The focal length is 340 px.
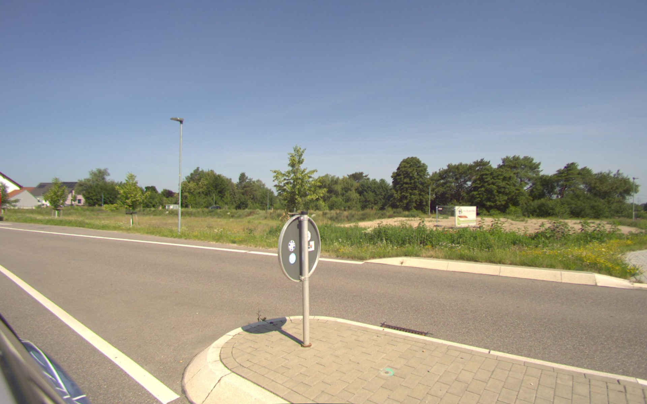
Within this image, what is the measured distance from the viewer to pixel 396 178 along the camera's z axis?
7551 centimetres

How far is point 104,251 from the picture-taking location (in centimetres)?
1056

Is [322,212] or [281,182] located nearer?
[281,182]

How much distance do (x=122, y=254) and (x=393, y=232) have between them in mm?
15394

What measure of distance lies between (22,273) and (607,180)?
254 feet

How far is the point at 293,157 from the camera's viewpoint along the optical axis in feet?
43.4

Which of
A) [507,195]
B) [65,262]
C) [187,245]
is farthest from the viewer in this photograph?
[507,195]

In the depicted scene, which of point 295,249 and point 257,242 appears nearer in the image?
point 295,249

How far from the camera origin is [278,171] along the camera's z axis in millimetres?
13668

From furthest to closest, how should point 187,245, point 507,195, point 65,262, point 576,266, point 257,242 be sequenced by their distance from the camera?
point 507,195, point 257,242, point 187,245, point 65,262, point 576,266

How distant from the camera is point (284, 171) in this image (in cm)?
1275

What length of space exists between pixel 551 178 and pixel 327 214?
44.2 metres

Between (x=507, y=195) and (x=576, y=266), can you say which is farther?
(x=507, y=195)

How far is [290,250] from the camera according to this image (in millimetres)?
10218

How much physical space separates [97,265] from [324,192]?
7.52 metres

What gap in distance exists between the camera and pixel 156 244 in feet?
38.8

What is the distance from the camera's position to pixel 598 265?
6.61m

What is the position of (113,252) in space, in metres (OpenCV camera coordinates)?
(-6.24, 1.53, 10.25)

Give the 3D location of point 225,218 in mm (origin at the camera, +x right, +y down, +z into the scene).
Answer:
(-20638, 3848, 74668)

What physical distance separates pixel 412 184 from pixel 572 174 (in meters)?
29.4

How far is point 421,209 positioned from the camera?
79422mm

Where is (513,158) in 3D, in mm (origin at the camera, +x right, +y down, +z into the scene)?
(44067, -9256, 75896)

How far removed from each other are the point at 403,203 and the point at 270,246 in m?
65.7
